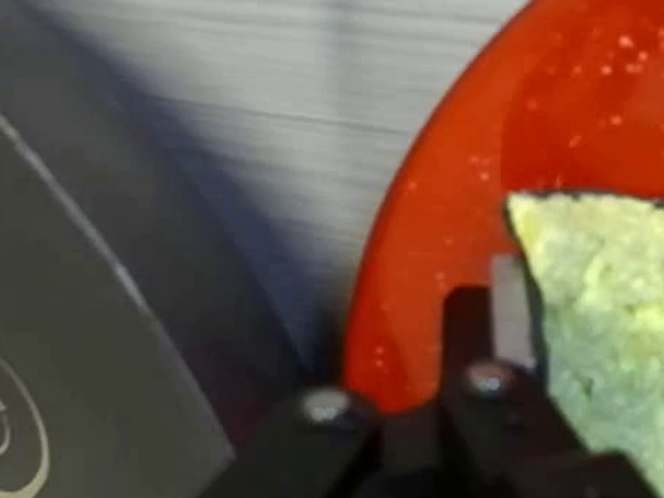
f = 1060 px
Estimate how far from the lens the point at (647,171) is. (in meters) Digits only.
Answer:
0.156
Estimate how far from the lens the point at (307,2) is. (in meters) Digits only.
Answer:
0.200
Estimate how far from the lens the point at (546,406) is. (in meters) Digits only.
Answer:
0.120
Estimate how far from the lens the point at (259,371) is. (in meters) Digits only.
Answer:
0.212
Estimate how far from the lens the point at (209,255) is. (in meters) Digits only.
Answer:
0.215
